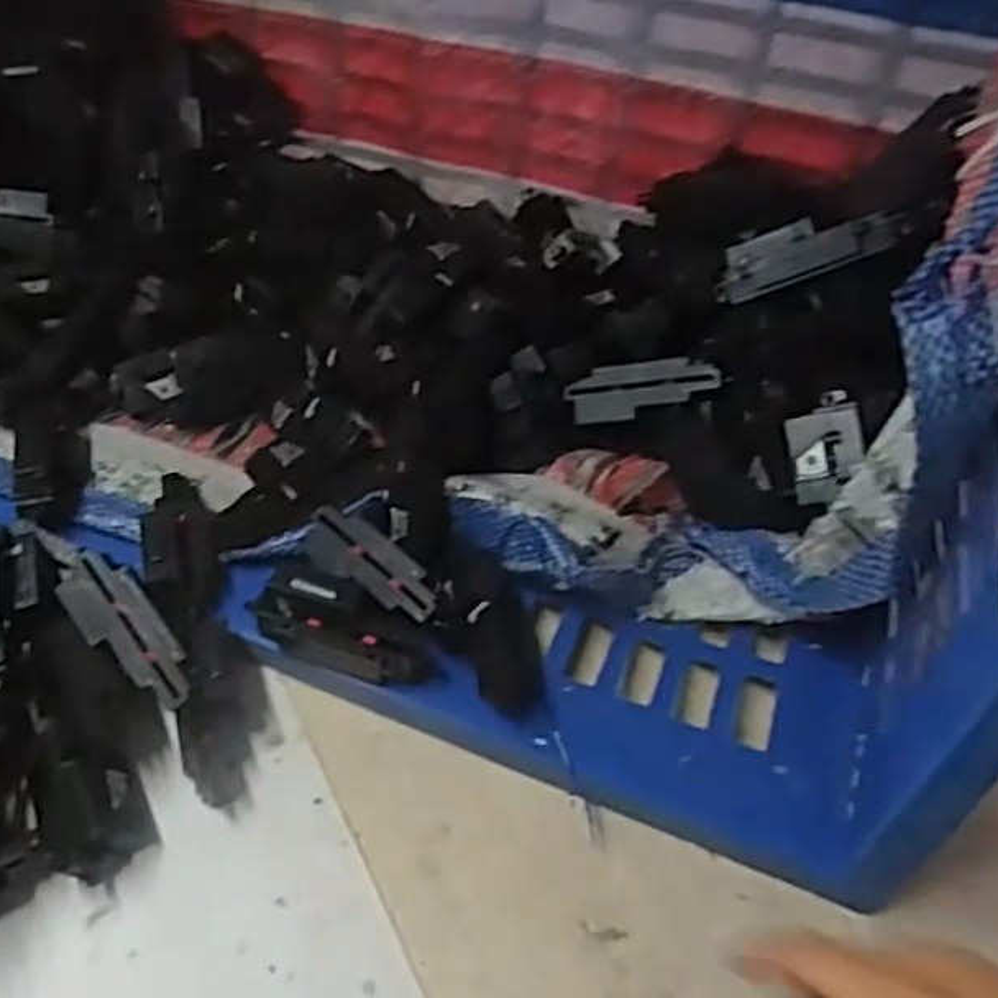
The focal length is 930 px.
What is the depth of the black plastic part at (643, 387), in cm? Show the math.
Endpoints: (564, 399), (722, 378)
Physical size ≈ 10.0 cm
Size in the image = √((722 − 564)² + (399 − 378)²) = 159 px
Distance = focal length × physical size ÷ size in the image = 930 × 10.0 ÷ 159 = 58.5 cm
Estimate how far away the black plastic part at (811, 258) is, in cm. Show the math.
Endpoints: (718, 287), (902, 219)
Physical size ≈ 11.7 cm
Size in the image = √((902 − 718)² + (287 − 219)²) = 196 px
Distance = focal length × physical size ÷ size in the image = 930 × 11.7 ÷ 196 = 55.5 cm
